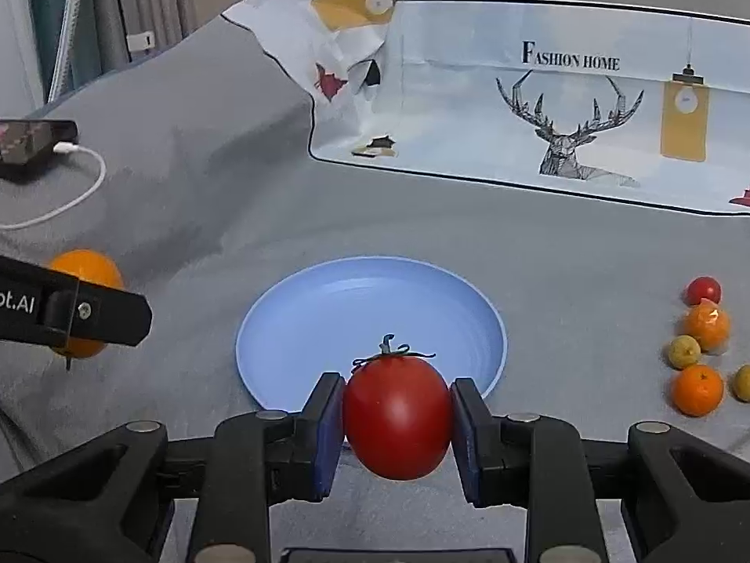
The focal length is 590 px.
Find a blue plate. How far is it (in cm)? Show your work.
Pixel: (327, 315)
Edges: (236, 341), (501, 320)
Size in the image = sqrt((501 - 236)^2 + (341 - 320)^2) = 266 px
Actual size: about 20.1 cm
Distance = focal length * actual size / size in the image = 590 * 20.1 / 266 = 44.6 cm
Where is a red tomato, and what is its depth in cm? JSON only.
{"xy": [397, 411], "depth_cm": 12.6}
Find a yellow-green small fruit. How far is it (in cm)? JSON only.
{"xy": [685, 350], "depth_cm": 41.3}
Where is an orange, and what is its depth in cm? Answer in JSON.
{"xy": [698, 390], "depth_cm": 37.0}
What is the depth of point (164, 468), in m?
0.084
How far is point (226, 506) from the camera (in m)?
0.068
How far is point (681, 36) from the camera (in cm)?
63.8
